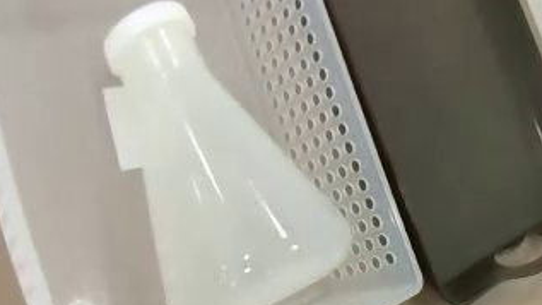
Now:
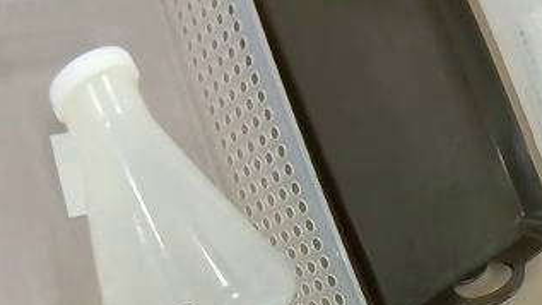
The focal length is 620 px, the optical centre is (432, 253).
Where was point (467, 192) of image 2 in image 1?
[507, 163]
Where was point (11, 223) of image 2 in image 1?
[62, 175]
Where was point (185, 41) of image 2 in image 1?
[237, 2]
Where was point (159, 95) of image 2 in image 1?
[212, 53]
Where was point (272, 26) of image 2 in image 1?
out of view
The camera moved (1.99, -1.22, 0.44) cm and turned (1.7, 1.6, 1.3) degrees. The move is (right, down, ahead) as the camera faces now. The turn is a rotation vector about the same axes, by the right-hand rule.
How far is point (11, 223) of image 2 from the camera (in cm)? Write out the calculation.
Match in image 1: (62, 175)
Lens distortion: too large to triangulate
Depth ≈ 28.0 cm
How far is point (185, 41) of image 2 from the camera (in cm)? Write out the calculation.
Match in image 1: (237, 2)
Lens distortion: too large to triangulate
Depth ≈ 38.0 cm
